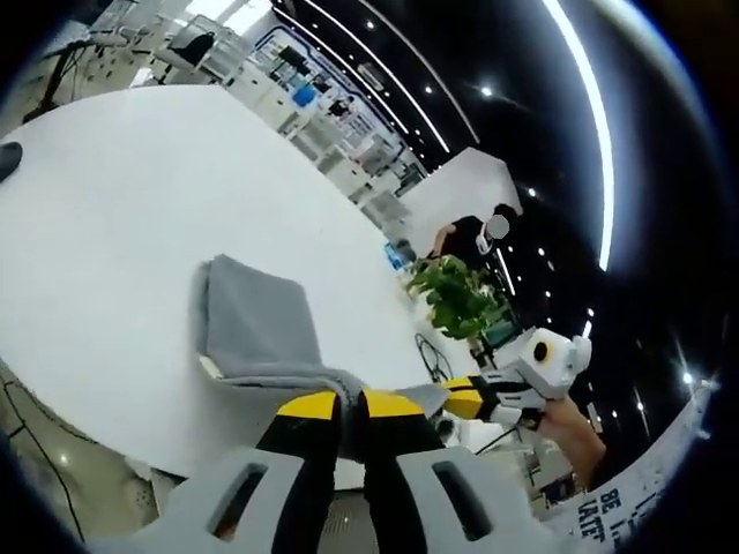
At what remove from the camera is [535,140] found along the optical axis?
2201 mm

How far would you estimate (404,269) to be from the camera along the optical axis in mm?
1092

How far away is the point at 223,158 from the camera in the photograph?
0.451 m

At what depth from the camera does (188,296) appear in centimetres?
23.4

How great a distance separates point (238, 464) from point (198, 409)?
0.612 ft

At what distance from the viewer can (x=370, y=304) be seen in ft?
2.154

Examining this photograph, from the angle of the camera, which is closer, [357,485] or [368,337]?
[357,485]

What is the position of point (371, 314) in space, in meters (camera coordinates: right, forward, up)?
(0.028, 0.624, -0.088)

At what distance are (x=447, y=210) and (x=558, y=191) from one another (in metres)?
1.765

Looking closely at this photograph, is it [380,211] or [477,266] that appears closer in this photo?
[477,266]

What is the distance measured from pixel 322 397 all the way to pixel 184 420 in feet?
0.557

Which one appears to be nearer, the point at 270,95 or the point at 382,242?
the point at 382,242

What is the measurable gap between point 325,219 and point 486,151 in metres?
4.114

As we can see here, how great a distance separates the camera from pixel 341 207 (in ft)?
3.282

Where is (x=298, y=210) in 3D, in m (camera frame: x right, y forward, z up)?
(-0.166, 0.628, 0.188)

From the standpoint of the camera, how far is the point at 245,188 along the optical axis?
0.464 meters

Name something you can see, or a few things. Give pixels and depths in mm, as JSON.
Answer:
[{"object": "towel", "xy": [254, 323], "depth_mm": 271}]

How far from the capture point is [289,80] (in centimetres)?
400.6
